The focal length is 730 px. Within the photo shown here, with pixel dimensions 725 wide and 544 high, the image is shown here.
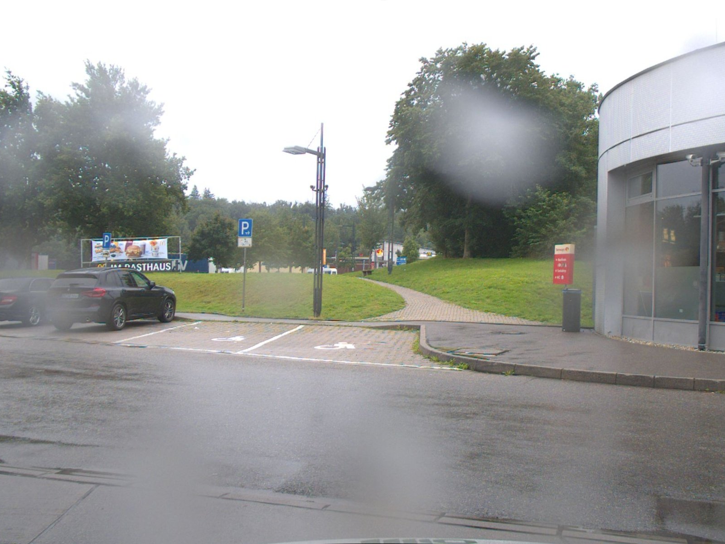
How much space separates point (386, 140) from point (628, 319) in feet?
104

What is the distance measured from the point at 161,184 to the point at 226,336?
39825 millimetres

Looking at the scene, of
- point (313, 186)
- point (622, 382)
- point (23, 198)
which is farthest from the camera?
point (23, 198)

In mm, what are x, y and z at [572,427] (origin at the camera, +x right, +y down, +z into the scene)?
(2122, 1503, 7367)

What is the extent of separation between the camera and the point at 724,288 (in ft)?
46.4

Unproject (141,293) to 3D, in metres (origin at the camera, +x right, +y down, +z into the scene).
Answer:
(-6.48, 0.62, 21.59)

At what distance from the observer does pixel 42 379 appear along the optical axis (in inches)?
415

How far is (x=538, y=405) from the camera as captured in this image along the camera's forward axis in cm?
851

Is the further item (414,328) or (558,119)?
(558,119)

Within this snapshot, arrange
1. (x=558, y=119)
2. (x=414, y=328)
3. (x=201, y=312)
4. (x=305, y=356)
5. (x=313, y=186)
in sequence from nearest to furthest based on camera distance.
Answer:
(x=305, y=356), (x=414, y=328), (x=313, y=186), (x=201, y=312), (x=558, y=119)

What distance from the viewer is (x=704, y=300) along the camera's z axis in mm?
13684

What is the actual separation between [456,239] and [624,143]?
34.7 m

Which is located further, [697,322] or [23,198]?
[23,198]

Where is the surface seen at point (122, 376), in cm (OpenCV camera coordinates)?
(-362, 150, 1114)

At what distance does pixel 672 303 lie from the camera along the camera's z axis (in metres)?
14.9

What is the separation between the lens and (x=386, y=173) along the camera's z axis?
1828 inches

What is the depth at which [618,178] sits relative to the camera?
16790 mm

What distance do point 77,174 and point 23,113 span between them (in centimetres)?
771

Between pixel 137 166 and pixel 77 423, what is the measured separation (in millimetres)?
46895

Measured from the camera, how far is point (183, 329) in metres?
20.4

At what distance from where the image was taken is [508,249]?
49.2 meters

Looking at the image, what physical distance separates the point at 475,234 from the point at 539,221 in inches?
341

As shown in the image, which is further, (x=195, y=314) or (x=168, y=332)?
(x=195, y=314)
